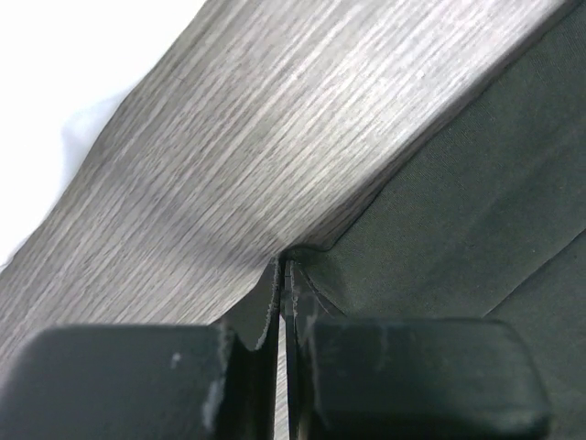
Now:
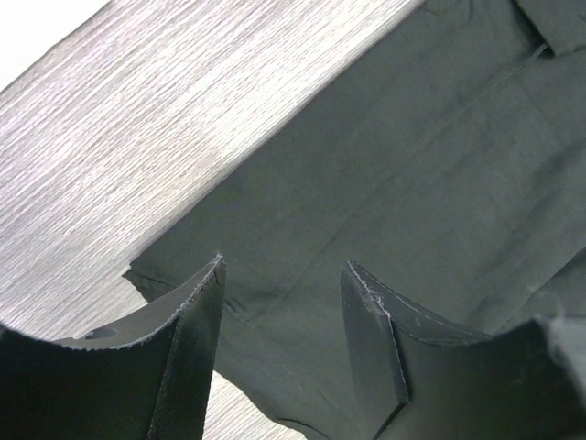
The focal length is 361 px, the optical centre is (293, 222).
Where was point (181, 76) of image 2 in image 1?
[383, 106]
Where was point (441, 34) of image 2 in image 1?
out of view
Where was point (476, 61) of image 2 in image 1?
out of view
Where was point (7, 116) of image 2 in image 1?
[76, 234]
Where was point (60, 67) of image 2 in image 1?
[147, 129]
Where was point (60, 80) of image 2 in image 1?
[152, 154]
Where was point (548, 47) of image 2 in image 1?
out of view
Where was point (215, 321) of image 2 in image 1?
on the gripper
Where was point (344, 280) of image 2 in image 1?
on the gripper
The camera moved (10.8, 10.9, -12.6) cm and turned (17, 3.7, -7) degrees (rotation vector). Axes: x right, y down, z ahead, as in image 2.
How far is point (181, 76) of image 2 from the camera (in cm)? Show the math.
Match in image 1: (383, 106)
Lens distortion: small
With the camera's turn undone = (383, 106) rotated by (-17, -3.7, 7) degrees = (361, 227)
Parallax in x = 361 - 181 = 180 px
Pixels from centre = 361 - 293 = 68 px
Depth = (focal length * move right - pixels from centre * move ahead) / parallax = (361 * 10.8 - 68 * (-12.6)) / 180 = (3898.8 - (-856.8)) / 180 = 4755.6 / 180 = 26.4 cm
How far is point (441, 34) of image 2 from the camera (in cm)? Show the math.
Match in image 1: out of view, so can't triangulate
Depth: about 27.4 cm
